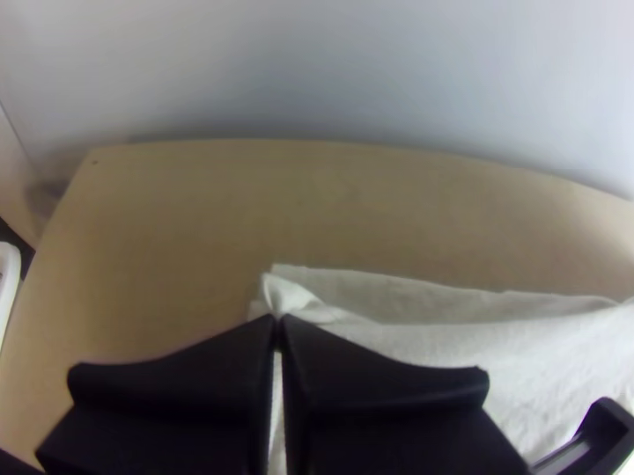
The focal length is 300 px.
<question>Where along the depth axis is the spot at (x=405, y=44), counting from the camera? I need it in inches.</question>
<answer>The spot at (x=405, y=44) sits about 11.4 inches away.</answer>
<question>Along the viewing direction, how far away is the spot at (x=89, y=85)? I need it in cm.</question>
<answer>32.0 centimeters, roughly.</answer>
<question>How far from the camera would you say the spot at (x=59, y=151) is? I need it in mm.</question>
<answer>The depth is 427 millimeters.</answer>
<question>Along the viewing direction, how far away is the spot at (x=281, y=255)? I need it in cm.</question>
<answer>About 21.9 centimeters from the camera.</answer>
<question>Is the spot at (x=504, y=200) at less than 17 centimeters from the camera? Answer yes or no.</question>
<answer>No.</answer>
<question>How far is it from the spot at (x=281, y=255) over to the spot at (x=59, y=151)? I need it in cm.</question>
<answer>That's roughly 55.8 centimeters.</answer>
